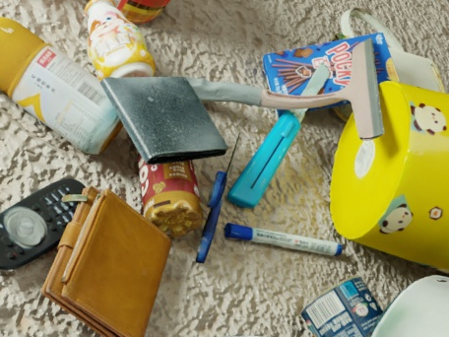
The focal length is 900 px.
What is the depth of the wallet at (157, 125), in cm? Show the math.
Opposite edges: (102, 80), (226, 152)
True span across the view ≈ 14.3 cm
Apparent span = √((226 − 102)² + (152 − 80)²) = 143 px
Depth = focal length × true span / apparent span = 900 × 14.3 / 143 = 90.0 cm
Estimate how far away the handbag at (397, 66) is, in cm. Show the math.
Opposite edges: (341, 14), (445, 91)
True span across the view ≈ 17.4 cm
Apparent span = √((445 − 341)² + (91 − 14)²) = 129 px
Depth = focal length × true span / apparent span = 900 × 17.4 / 129 = 121.4 cm
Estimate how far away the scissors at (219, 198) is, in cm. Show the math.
Opposite edges: (238, 134), (203, 262)
True span across the view ≈ 13.6 cm
Apparent span = √((238 − 203)² + (262 − 134)²) = 133 px
Depth = focal length × true span / apparent span = 900 × 13.6 / 133 = 92.0 cm
